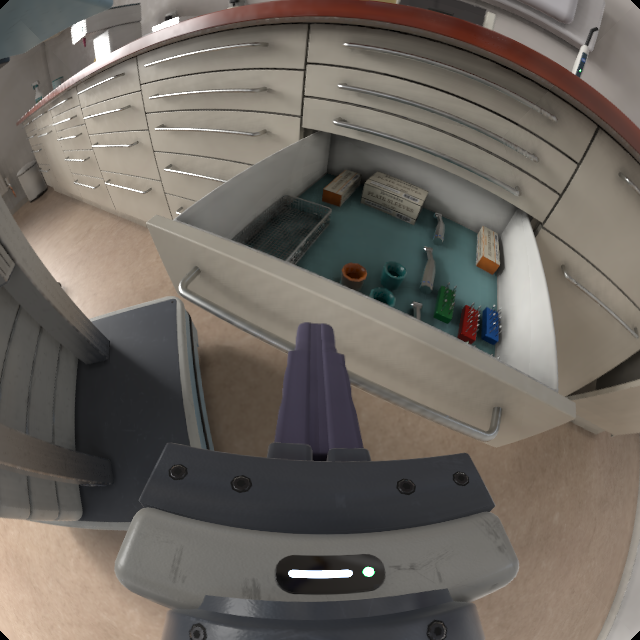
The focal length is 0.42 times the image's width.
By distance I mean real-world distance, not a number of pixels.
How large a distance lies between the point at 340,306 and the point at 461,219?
483mm

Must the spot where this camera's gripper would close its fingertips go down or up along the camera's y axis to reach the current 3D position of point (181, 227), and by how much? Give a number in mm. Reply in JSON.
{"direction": "up", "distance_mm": 106}

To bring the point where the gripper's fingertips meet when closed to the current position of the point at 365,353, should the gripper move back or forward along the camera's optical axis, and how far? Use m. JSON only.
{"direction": "forward", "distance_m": 0.073}

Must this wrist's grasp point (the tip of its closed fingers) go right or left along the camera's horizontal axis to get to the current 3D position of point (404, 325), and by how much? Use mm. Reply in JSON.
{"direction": "right", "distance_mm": 68}

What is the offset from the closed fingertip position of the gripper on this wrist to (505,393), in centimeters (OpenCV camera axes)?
(16.3, 5.4, 1.9)

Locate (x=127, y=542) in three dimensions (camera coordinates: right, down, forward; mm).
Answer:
(-36, 42, 29)

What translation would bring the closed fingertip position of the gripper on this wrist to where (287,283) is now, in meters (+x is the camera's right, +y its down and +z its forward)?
(-0.023, -0.039, 0.047)

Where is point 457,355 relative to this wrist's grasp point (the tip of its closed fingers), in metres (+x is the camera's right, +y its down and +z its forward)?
(0.110, 0.018, 0.021)

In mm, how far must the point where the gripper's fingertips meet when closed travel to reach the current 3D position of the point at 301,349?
39

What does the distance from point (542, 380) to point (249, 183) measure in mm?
451

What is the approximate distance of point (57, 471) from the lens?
225 mm

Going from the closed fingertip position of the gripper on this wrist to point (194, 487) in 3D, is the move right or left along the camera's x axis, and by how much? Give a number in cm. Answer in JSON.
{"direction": "left", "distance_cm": 2.4}

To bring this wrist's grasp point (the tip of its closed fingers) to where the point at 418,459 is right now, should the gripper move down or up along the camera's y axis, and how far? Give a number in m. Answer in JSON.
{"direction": "down", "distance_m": 0.026}

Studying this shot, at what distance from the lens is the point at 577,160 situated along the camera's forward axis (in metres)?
0.232

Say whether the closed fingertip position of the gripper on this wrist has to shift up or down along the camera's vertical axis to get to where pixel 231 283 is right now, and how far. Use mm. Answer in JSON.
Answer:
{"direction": "up", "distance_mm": 46}

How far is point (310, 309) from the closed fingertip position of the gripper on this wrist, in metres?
0.063

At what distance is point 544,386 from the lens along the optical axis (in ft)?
0.582

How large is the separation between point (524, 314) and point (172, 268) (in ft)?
1.557

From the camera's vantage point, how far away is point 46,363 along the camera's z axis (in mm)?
362

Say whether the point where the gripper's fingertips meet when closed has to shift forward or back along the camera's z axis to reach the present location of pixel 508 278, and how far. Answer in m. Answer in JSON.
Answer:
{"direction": "forward", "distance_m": 0.223}
